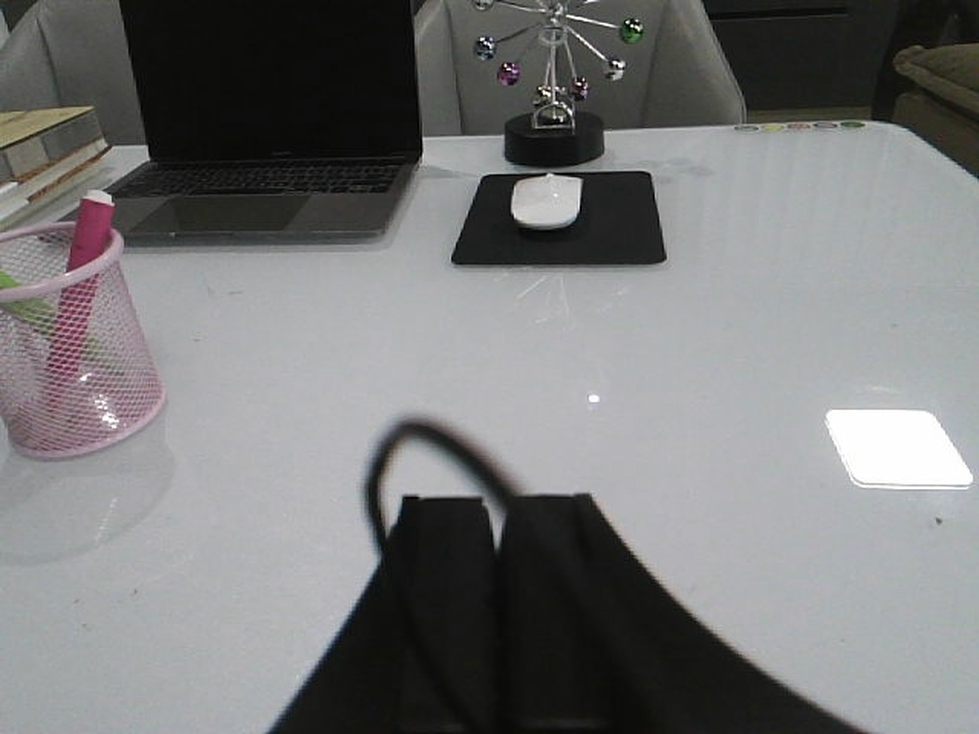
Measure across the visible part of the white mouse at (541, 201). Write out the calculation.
Physical size ≈ 5.6 cm
Edge pixels: (511, 201), (578, 201)
Size in pixels = 578 - 511 = 67 px
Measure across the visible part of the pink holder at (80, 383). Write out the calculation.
Physical size ≈ 13.0 cm
Edge pixels: (53, 224), (90, 450)
Size in pixels = sqrt((90 - 53)^2 + (450 - 224)^2) = 229 px
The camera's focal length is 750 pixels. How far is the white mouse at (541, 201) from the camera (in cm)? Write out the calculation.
Distance from the camera = focal length * physical size / size in pixels = 750 * 5.6 / 67 = 62.7 cm
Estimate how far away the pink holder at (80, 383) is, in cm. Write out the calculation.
Distance from the camera = focal length * physical size / size in pixels = 750 * 13.0 / 229 = 42.6 cm
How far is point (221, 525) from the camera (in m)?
0.35
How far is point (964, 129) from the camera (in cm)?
132.1
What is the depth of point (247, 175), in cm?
76.4
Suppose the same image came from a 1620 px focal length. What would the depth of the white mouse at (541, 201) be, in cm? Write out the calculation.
Distance from the camera = focal length * physical size / size in pixels = 1620 * 5.6 / 67 = 135.4 cm
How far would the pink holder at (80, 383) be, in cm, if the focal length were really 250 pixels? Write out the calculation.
Distance from the camera = focal length * physical size / size in pixels = 250 * 13.0 / 229 = 14.2 cm
